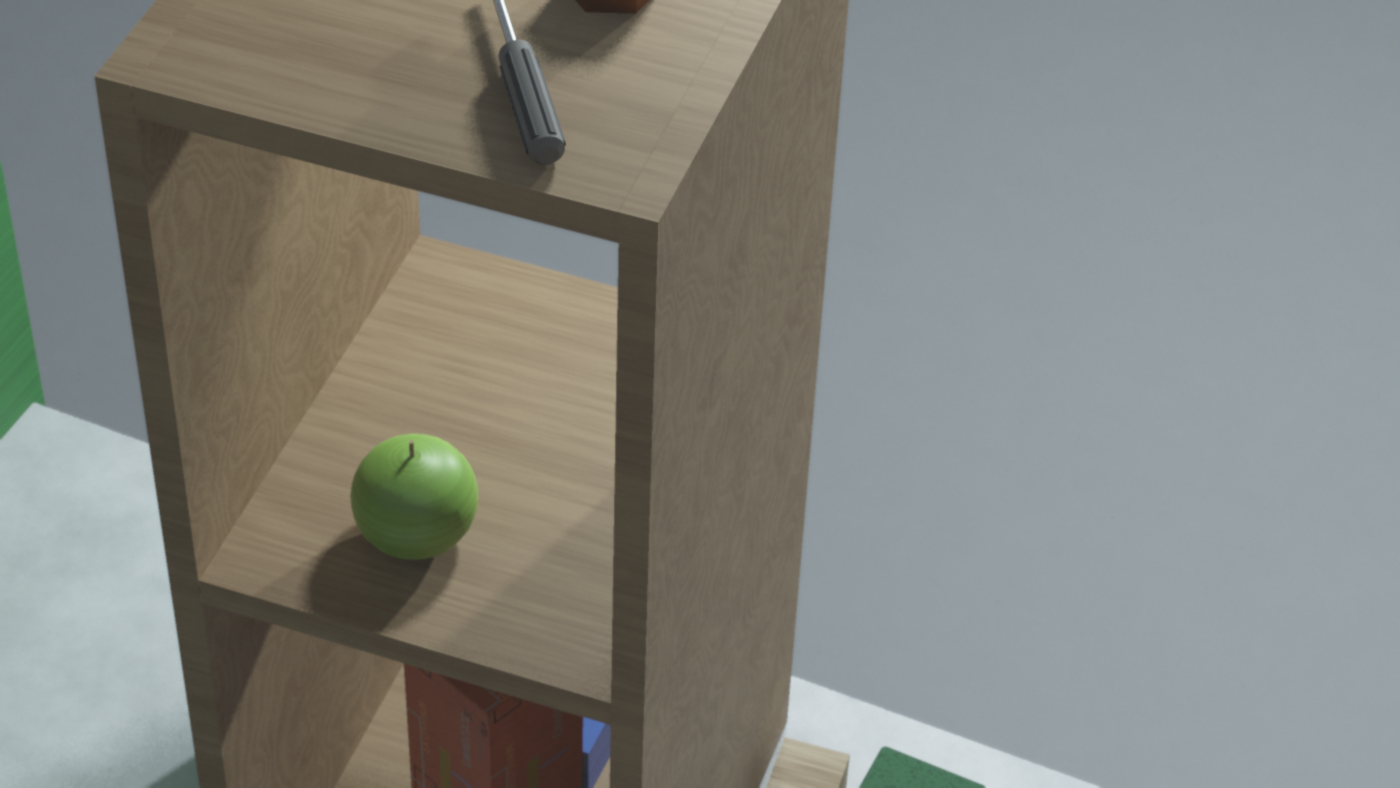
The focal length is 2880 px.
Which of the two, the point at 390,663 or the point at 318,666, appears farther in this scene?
the point at 390,663

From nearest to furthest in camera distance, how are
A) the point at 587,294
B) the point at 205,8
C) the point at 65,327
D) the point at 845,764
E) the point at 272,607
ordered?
1. the point at 205,8
2. the point at 272,607
3. the point at 587,294
4. the point at 845,764
5. the point at 65,327

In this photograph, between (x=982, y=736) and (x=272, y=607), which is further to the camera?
(x=982, y=736)

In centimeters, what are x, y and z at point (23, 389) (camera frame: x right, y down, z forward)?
(-46.2, -0.3, 196.9)

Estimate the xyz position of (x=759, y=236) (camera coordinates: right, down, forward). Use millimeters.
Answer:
(28, -74, 1357)

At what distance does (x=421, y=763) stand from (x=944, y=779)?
33.7 centimetres

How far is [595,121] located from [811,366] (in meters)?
0.391

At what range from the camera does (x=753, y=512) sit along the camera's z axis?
1522 mm

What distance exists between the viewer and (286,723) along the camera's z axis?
5.332 ft

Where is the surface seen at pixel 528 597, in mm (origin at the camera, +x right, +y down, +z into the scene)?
(-86, 102, 1438)

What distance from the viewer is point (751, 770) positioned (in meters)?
1.729

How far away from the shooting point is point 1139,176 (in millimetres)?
3501

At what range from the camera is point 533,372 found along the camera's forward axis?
1.551 metres

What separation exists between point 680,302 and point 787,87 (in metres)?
0.146

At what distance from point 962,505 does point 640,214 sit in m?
1.970

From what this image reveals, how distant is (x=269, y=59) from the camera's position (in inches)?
48.51

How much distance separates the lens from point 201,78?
1222mm

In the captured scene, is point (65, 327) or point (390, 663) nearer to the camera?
point (390, 663)

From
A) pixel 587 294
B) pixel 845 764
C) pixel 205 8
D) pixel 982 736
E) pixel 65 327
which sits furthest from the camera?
pixel 65 327

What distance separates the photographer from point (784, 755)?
1.740 metres

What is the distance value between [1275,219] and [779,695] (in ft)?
6.090

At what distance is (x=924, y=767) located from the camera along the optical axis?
5.767 feet

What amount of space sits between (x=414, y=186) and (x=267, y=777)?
0.531 metres
